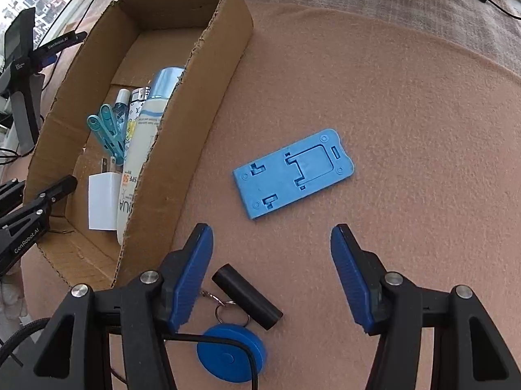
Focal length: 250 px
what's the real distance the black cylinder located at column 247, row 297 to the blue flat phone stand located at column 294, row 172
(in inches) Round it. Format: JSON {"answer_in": 3}
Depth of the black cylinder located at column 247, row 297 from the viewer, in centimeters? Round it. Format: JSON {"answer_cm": 15}
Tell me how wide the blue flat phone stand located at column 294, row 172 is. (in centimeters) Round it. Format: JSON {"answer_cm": 4}
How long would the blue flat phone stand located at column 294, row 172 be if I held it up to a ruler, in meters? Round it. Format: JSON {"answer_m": 0.08}
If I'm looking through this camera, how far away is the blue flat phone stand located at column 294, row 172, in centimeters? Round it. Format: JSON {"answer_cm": 17}
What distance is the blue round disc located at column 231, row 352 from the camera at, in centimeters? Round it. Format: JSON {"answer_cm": 14}
